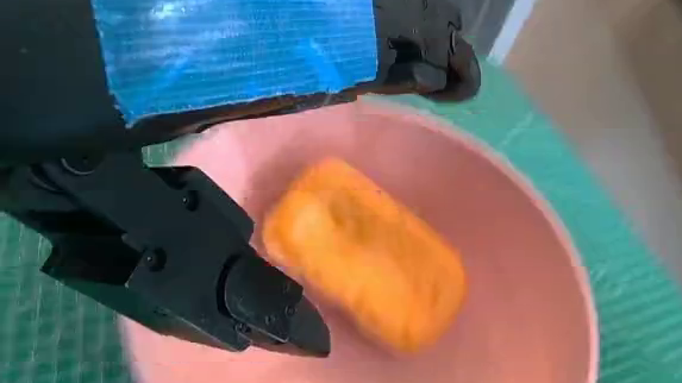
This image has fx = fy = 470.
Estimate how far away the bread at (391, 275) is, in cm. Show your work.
Real size ~ 11.5 cm
Edges: (284, 193), (453, 323)
Apparent size = sqrt((453 - 284)**2 + (323 - 193)**2) = 213 px
Depth = focal length * real size / apparent size = 470 * 11.5 / 213 = 25.4 cm
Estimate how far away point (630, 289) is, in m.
0.343
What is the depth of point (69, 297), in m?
0.248
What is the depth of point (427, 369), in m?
0.254
